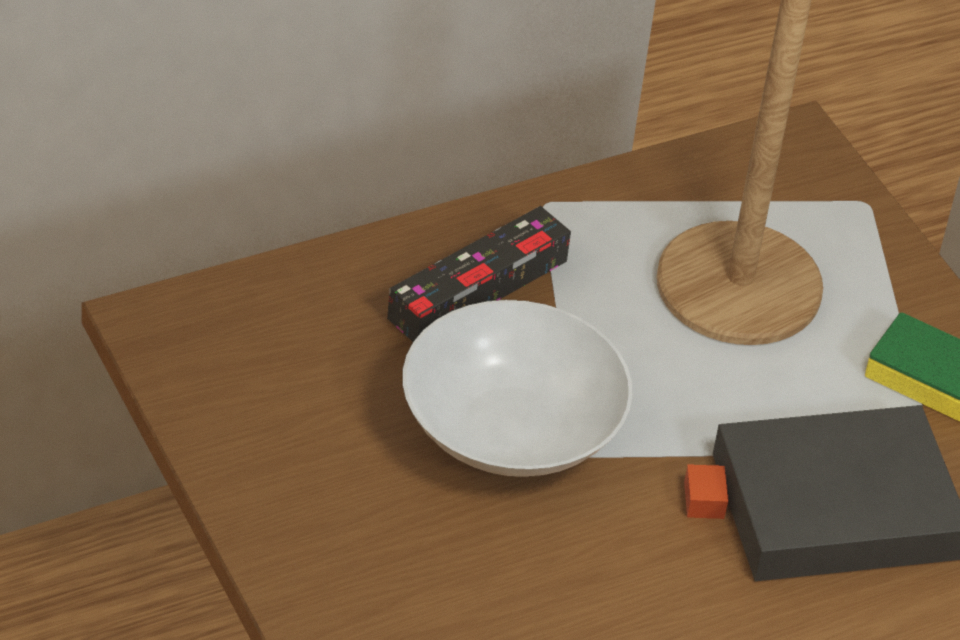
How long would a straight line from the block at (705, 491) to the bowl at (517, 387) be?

0.19 metres

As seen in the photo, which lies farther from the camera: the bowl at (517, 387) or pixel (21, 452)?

pixel (21, 452)

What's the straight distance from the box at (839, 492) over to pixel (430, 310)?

0.38 metres

